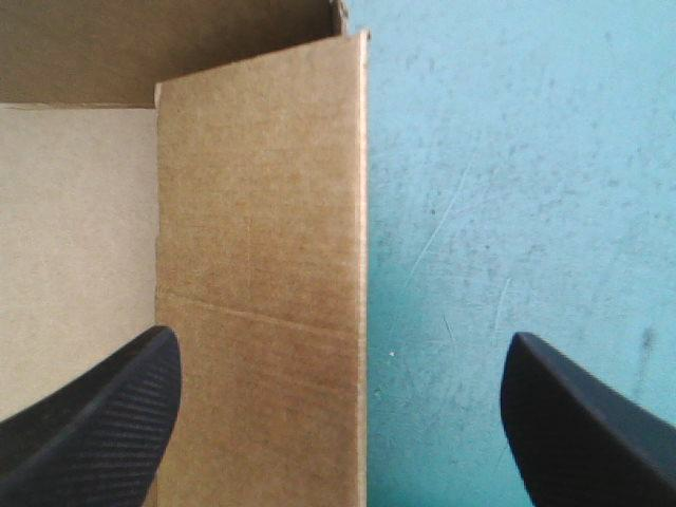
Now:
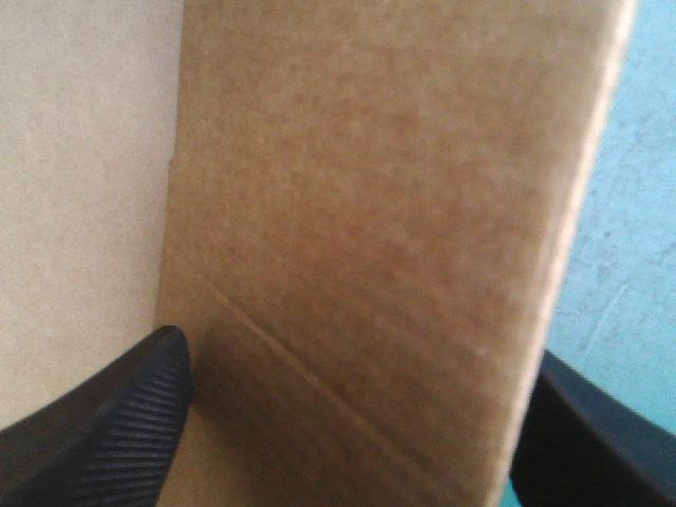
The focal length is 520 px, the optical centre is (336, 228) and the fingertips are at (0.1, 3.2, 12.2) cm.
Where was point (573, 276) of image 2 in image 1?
[473, 278]
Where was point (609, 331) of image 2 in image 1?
[507, 312]
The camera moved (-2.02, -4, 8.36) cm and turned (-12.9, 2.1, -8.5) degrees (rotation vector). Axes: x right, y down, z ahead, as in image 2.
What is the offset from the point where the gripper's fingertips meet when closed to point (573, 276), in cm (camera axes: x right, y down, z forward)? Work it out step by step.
Match in image 1: (473, 278)
Lens distortion: small
With the camera's turn undone = (473, 278) rotated by (12.9, -2.1, 8.5) degrees = (453, 179)
Shift in x = 453 - 573 = -120 px
Pixels from centre = 453 - 336 = 117 px
Depth = (focal length * move right - pixels from centre * move ahead) / shift = (520 * (-2.02) - 117 * 8.36) / (-120) = (-1050.4 - 978.12) / (-120) = -2028.52 / (-120) = 16.9 cm
Right of the camera = (x - centre x) * depth / focal length = (573 - 336) * 16.9 / 520 = 7.7 cm
Down from the camera = (y - centre y) * depth / focal length = (276 - 228) * 16.9 / 520 = 1.6 cm
From the fingertips = (right, down, depth) - fingertips = (7.7, 1.6, 16.9) - (0.1, 3.2, 12.2) = (7.6, -1.6, 4.7) cm
Between the fingers? no
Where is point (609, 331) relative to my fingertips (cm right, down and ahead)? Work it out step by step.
Match in image 1: (507, 312)
Lens distortion: small
With the camera's turn undone = (507, 312) rotated by (12.9, -2.1, 8.5) degrees = (478, 217)
Shift in x = 478 - 609 = -131 px
Pixels from centre = 478 - 336 = 142 px
Depth = (focal length * move right - pixels from centre * move ahead) / shift = (520 * (-2.02) - 142 * 8.36) / (-131) = (-1050.4 - 1187.12) / (-131) = -2237.52 / (-131) = 17.1 cm
Right of the camera = (x - centre x) * depth / focal length = (609 - 336) * 17.1 / 520 = 9.0 cm
Down from the camera = (y - centre y) * depth / focal length = (331 - 228) * 17.1 / 520 = 3.4 cm
From the fingertips = (right, down, depth) - fingertips = (9.0, 3.4, 17.1) - (0.1, 3.2, 12.2) = (8.9, 0.2, 4.9) cm
Between the fingers? no
